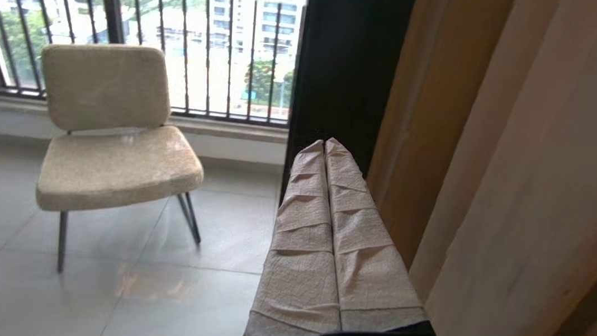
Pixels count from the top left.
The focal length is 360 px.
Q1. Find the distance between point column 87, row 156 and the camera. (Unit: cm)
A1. The camera is 143.1 cm from point column 87, row 156.

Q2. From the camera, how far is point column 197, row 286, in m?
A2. That's 1.416 m.

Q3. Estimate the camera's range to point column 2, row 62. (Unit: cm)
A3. I'd estimate 192.7 cm.

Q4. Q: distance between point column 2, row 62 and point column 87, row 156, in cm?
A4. Roughly 103.7 cm.

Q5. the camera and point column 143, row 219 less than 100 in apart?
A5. yes

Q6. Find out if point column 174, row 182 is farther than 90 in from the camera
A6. no

